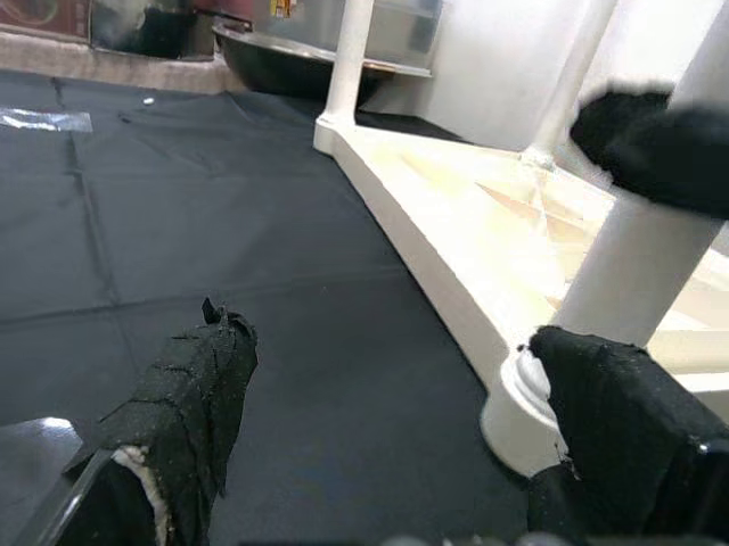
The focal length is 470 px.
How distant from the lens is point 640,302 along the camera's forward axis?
0.165 metres

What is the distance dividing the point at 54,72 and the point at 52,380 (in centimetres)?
81.8

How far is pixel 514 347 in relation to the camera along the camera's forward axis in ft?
0.725

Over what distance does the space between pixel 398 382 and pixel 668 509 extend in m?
0.168

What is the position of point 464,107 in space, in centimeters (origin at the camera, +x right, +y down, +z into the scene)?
(16.9, -29.3, 82.6)

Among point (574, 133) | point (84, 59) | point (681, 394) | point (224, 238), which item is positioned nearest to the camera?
point (681, 394)

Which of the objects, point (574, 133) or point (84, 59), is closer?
point (574, 133)

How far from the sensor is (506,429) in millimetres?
195

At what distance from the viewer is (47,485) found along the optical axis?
146mm

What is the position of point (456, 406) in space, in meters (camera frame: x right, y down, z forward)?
(0.042, 0.065, 0.222)

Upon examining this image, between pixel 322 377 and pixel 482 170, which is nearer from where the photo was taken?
pixel 322 377

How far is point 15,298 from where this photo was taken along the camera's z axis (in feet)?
0.711

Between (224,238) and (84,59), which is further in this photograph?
(84,59)

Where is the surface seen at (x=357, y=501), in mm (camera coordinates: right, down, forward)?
(-4, 82, 166)

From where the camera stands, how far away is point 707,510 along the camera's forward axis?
6.0 centimetres

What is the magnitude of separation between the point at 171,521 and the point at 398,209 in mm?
315

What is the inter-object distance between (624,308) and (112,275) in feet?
0.803

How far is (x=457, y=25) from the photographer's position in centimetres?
81.1

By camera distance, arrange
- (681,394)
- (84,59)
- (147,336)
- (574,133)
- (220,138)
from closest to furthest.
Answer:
1. (681,394)
2. (574,133)
3. (147,336)
4. (220,138)
5. (84,59)

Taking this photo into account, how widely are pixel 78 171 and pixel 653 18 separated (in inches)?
26.80

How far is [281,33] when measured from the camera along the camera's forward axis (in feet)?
2.564

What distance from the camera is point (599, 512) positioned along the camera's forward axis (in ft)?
0.262
